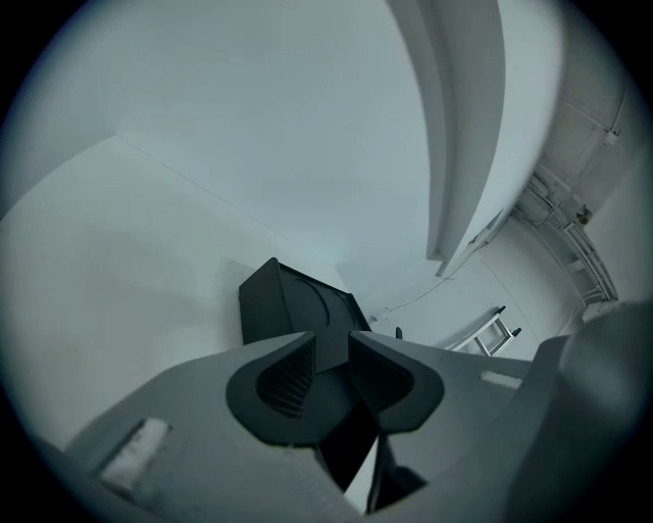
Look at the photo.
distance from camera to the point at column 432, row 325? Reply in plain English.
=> Seen from the camera, the point at column 432, row 325 lies at a depth of 159.1cm.
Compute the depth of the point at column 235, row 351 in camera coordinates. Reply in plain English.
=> The image puts the point at column 235, row 351 at a depth of 6.7cm.
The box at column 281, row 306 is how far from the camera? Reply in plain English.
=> The box at column 281, row 306 has a depth from the camera of 13.5cm.
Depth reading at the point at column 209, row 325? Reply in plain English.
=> The distance from the camera to the point at column 209, row 325 is 12.9cm.
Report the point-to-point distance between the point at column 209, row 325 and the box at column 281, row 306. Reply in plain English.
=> The point at column 209, row 325 and the box at column 281, row 306 sit about 8.2cm from each other.
